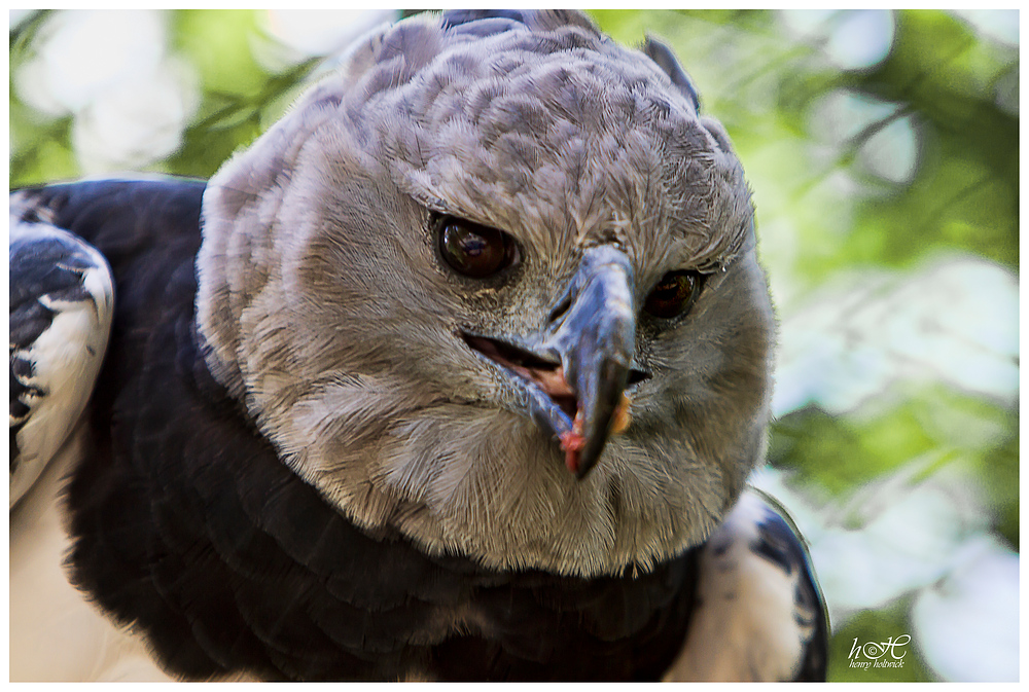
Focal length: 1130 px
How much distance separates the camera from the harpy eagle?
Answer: I'd say 28.1 centimetres.
